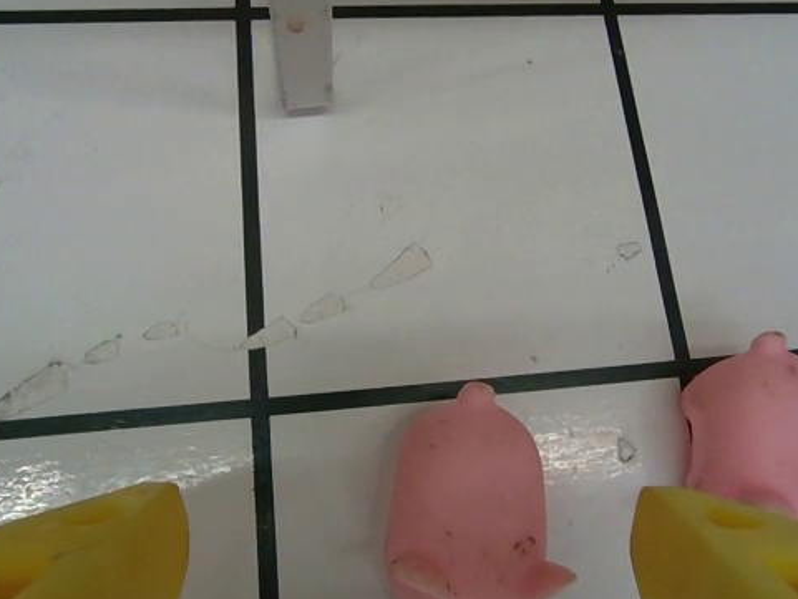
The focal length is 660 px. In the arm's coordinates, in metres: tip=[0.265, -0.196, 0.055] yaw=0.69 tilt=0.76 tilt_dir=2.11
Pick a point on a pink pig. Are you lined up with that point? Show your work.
Pink pig: pixel (467, 563)
Where the gripper would land if lowered vertically: (380, 504)
Offset right in the image ≈ 0.013 m
Offset up in the image ≈ -0.009 m
Image right, in the arm's axes = (cos(yaw), sin(yaw)) = (cos(0.69), sin(0.69)) = (0.771, 0.637)
Image up, in the arm's axes = (-sin(yaw), cos(yaw)) = (-0.637, 0.771)
Move = offset right × image right + offset up × image up = 0.013 × (0.771, 0.637) + (-0.009) × (-0.637, 0.771) = (0.016, 0.001) m
Goal = tip + move = (0.265, -0.196) + (0.016, 0.001) = (0.281, -0.195) m
Length of the move = √(0.016² + 0.001²) = 0.016 m
Lined up (within 0.02 m)? 0.016 < 0.02, so yes
